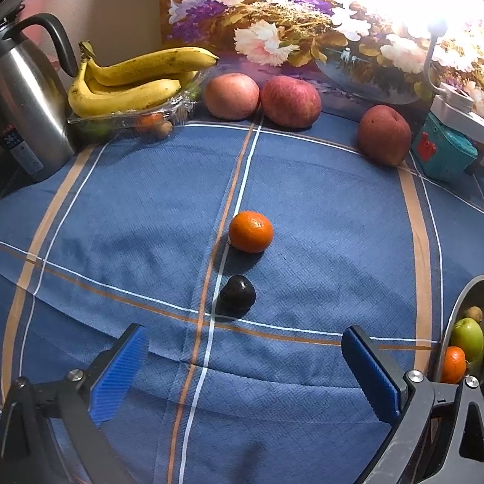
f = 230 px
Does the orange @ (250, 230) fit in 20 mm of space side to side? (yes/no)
no
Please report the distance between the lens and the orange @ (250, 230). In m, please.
0.179
